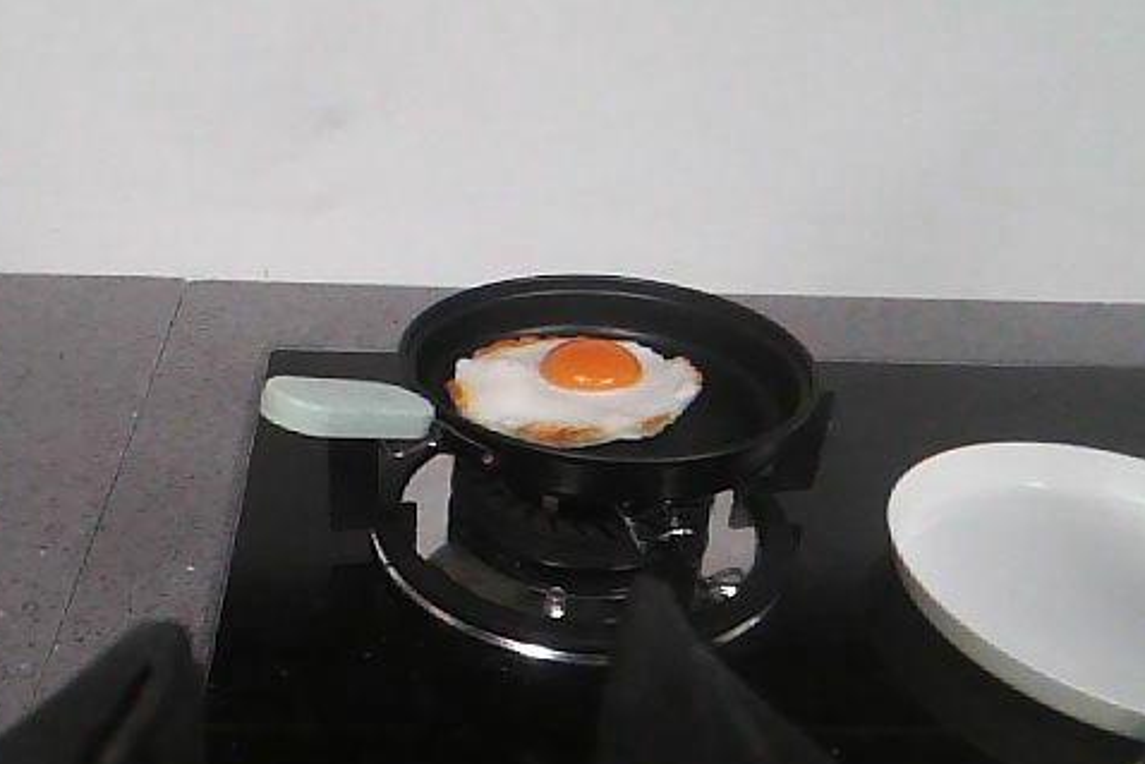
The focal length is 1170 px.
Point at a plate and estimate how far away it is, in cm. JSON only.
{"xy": [1038, 552], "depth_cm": 50.7}
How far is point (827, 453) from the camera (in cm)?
58.1
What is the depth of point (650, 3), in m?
0.655
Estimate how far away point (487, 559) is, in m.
0.470
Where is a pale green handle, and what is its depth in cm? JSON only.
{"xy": [319, 408], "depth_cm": 36.9}
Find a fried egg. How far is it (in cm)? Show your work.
Position in the image: (554, 391)
Edges: (449, 391), (698, 391)
Apparent span = 698 - 449 = 249 px
True span ~ 10.1 cm
Distance from the camera = focal length * true span / apparent span = 1170 * 10.1 / 249 = 47.5 cm
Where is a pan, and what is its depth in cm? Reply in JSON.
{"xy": [755, 398], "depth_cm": 47.3}
